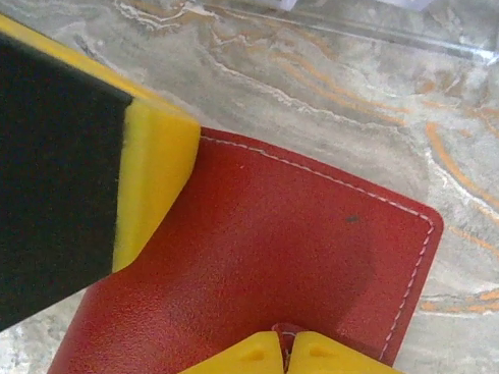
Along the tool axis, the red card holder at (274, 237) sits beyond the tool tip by two centimetres.
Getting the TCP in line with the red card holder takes zero centimetres to the left and two centimetres up.
